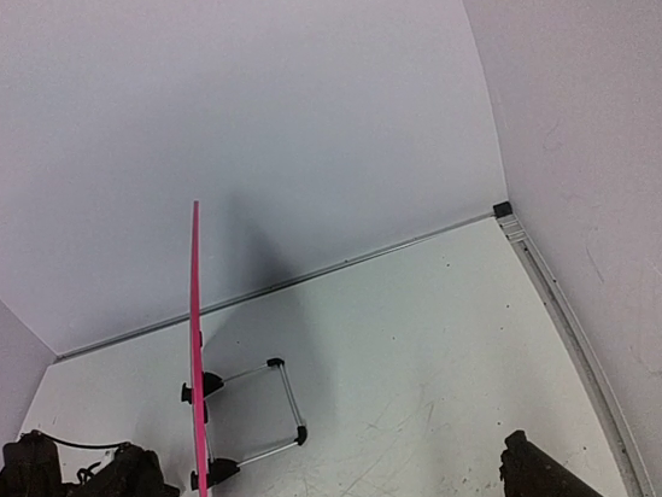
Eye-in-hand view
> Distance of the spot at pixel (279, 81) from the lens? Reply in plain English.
The depth of the spot at pixel (279, 81) is 55.1 cm.
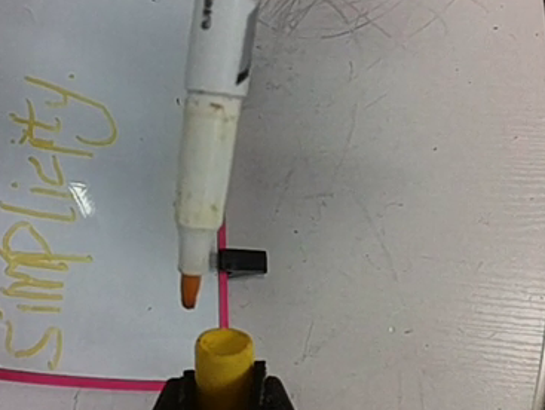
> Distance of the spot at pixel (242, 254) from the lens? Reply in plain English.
The depth of the spot at pixel (242, 254) is 30.9 cm.
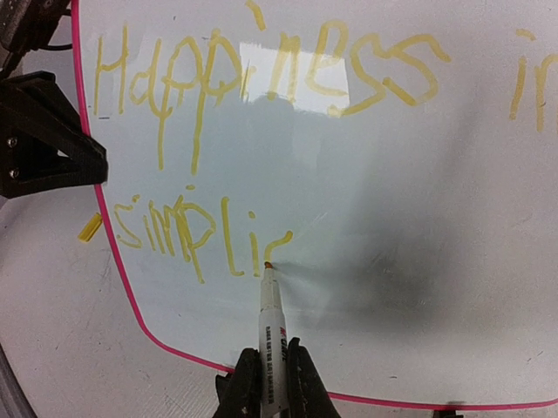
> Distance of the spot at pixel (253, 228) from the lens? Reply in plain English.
The depth of the spot at pixel (253, 228) is 13.7 cm.
